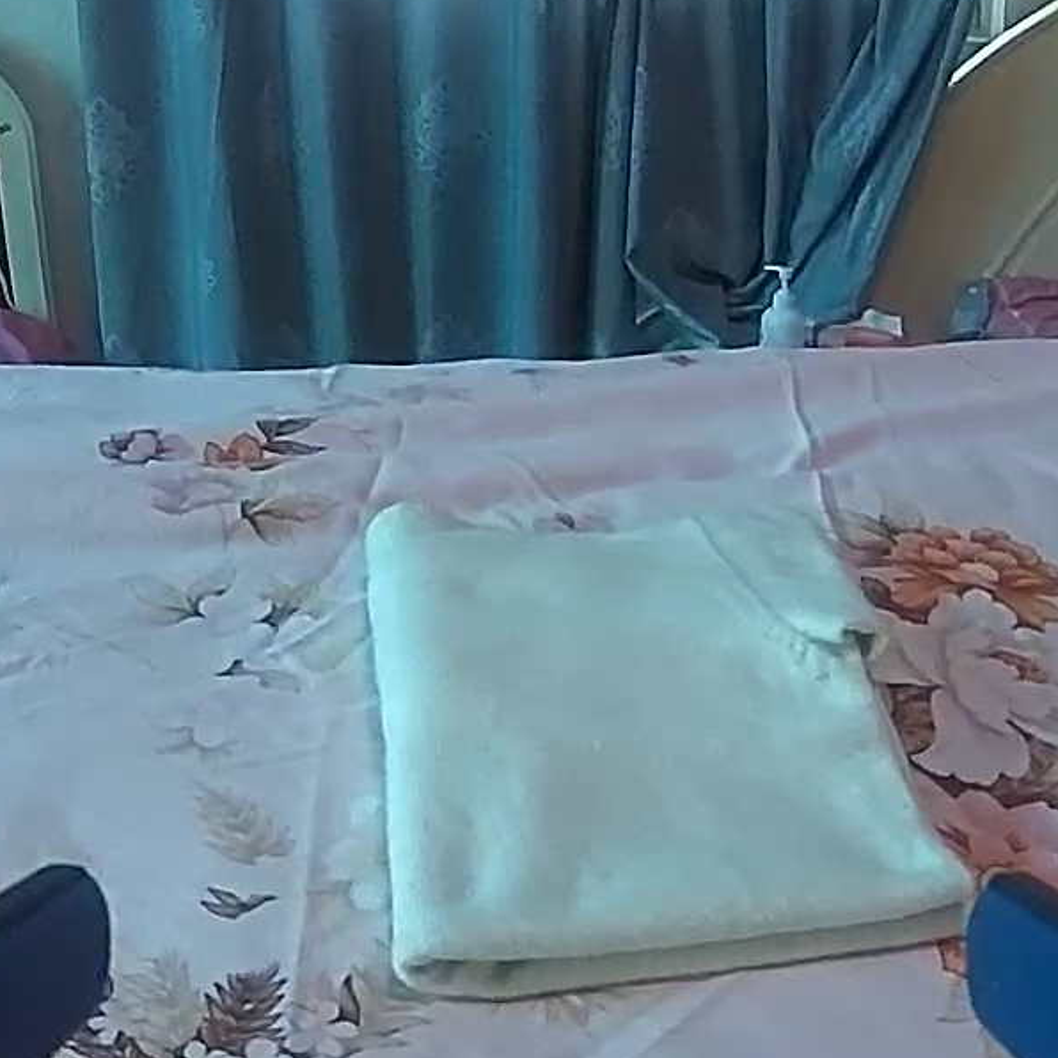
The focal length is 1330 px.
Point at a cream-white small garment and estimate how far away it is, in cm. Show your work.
Position in the image: (641, 769)
Edges: (385, 756), (886, 723)
Size in pixels = sqrt((886 - 385)^2 + (756 - 723)^2) = 502 px
Physical size: about 17.4 cm
Distance = focal length * physical size / size in pixels = 1330 * 17.4 / 502 = 46.1 cm
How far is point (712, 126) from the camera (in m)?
1.80
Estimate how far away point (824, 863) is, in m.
0.40
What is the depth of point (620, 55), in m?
1.72
